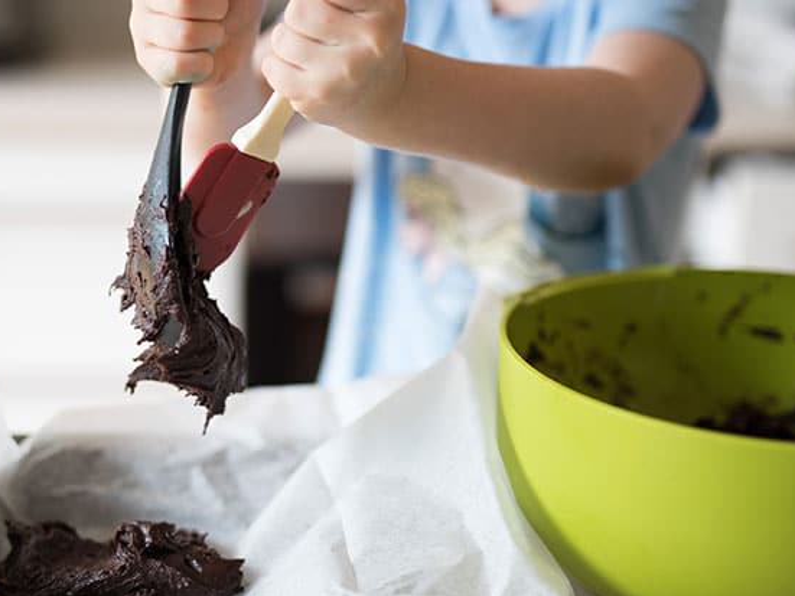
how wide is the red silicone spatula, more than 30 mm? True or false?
True
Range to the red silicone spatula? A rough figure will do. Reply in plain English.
The distance between the lens and the red silicone spatula is 1042 mm.
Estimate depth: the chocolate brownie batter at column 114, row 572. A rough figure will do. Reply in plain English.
The chocolate brownie batter at column 114, row 572 has a depth from the camera of 1042 mm.
